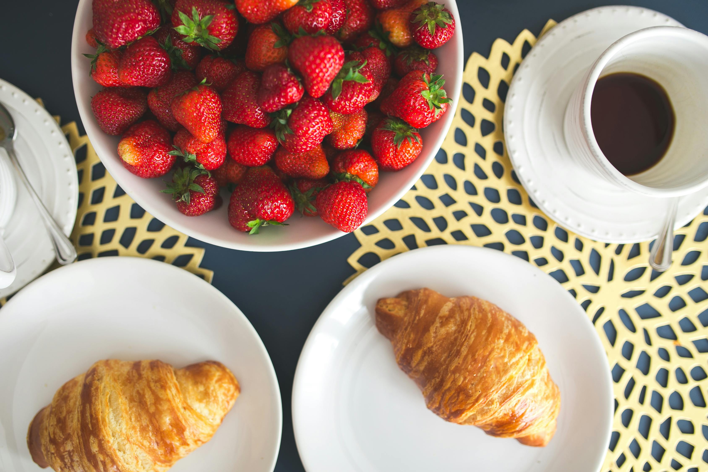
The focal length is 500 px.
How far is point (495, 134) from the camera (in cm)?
34.7
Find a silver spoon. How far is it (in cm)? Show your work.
Location: (665, 240)
Edge pixels: (657, 271), (675, 197)
Size in the image = √((675 − 657)² + (271 − 197)²) = 76 px
Real size ≈ 5.1 cm
Depth = focal length × real size / size in the image = 500 × 5.1 / 76 = 33.6 cm
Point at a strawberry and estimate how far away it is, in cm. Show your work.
Location: (260, 201)
Edge pixels: (234, 227), (279, 179)
Size in the image = √((279 − 234)² + (227 − 179)²) = 66 px
Real size ≈ 3.5 cm
Depth = focal length × real size / size in the image = 500 × 3.5 / 66 = 26.5 cm
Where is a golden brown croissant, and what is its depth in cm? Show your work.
Location: (472, 364)
Edge pixels: (381, 299), (554, 424)
Size in the image = √((554 − 381)² + (424 − 299)²) = 213 px
Real size ≈ 13.8 cm
Depth = focal length × real size / size in the image = 500 × 13.8 / 213 = 32.4 cm
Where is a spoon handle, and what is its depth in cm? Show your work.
Location: (49, 221)
Edge pixels: (8, 146), (70, 262)
Size in the image = √((70 − 8)² + (262 − 146)²) = 132 px
Real size ≈ 8.7 cm
Depth = focal length × real size / size in the image = 500 × 8.7 / 132 = 33.0 cm
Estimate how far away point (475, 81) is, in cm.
34.5
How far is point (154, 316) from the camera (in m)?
0.346
